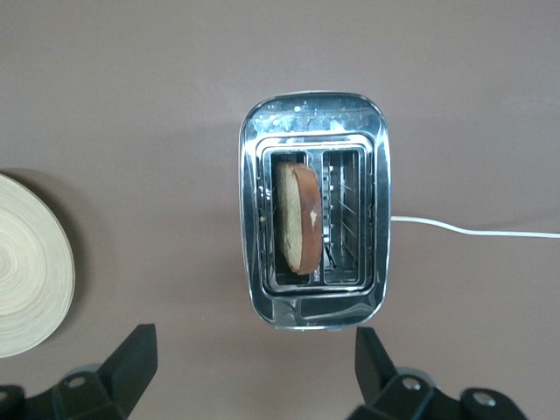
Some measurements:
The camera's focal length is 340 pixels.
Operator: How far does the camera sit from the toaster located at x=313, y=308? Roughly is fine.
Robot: 36 cm
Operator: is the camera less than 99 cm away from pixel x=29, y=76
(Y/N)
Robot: Y
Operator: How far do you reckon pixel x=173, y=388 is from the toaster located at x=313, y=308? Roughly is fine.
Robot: 37 cm
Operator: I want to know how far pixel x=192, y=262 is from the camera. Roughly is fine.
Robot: 55 cm
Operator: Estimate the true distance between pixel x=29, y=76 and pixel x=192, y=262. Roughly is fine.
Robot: 37 cm
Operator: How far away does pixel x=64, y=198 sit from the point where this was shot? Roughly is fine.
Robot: 53 cm
